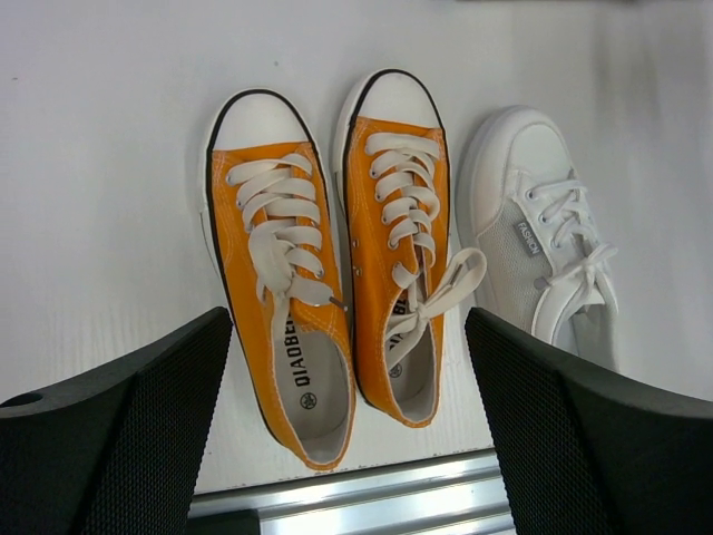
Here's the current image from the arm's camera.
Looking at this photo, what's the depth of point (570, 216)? Approx. 12.1 inches
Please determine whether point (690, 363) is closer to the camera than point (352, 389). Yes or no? No
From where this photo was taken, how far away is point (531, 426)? Approx. 3.9 inches
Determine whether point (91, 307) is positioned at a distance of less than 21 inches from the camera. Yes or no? Yes
